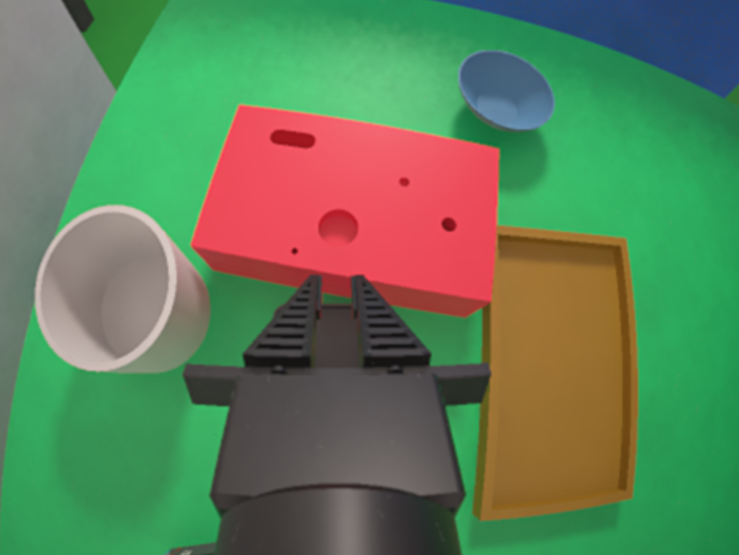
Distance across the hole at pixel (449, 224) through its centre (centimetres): 1.1 cm
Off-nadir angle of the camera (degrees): 16 deg
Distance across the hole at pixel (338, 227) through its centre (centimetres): 2.7 cm
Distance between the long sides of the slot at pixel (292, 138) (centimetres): 1.4 cm
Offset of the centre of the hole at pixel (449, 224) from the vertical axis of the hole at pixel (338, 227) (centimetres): 7.5 cm
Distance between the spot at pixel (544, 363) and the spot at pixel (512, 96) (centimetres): 25.7 cm
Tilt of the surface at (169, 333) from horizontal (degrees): 89 deg
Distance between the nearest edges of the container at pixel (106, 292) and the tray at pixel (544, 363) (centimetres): 21.1 cm
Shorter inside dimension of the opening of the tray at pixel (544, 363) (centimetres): 12.4 cm
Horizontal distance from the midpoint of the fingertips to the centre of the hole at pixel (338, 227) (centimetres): 5.7 cm
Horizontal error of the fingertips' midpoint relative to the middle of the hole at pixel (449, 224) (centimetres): 9.7 cm
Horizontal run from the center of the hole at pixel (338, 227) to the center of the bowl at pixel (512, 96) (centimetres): 21.7 cm
